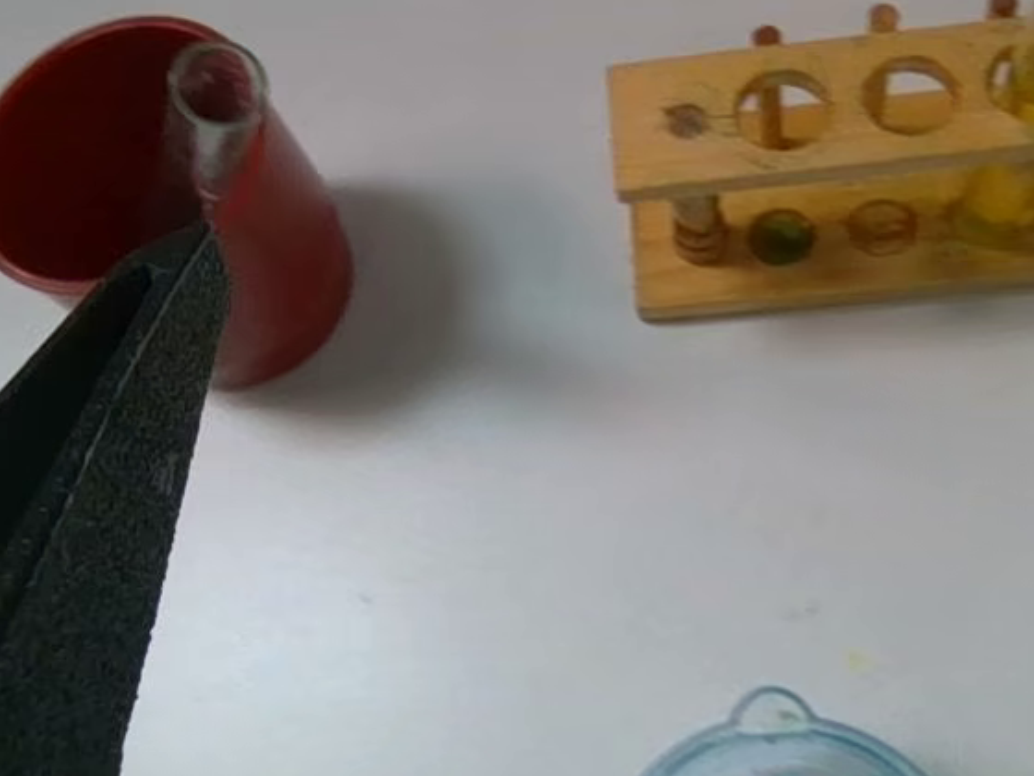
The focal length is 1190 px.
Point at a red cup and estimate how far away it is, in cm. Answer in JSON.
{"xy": [74, 180], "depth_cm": 34.5}
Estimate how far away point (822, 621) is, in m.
0.322
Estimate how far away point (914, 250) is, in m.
0.351
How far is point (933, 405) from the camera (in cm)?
34.3
